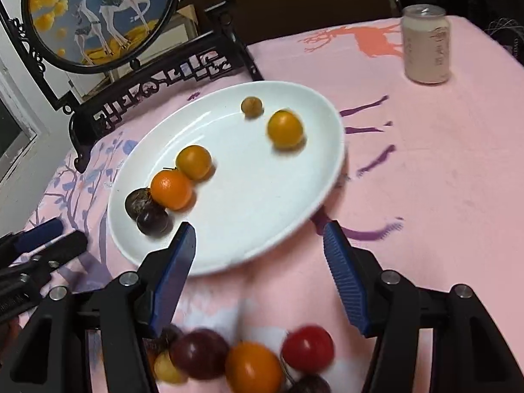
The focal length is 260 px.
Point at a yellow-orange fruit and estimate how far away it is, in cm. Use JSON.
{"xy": [285, 128], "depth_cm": 24.8}
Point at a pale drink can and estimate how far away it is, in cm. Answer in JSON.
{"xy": [426, 49], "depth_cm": 24.0}
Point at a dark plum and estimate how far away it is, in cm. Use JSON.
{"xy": [199, 354], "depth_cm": 12.4}
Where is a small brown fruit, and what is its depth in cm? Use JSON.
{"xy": [251, 106], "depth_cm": 31.2}
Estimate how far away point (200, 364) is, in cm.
12.0
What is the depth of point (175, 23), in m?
1.055
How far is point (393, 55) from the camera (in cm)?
34.3
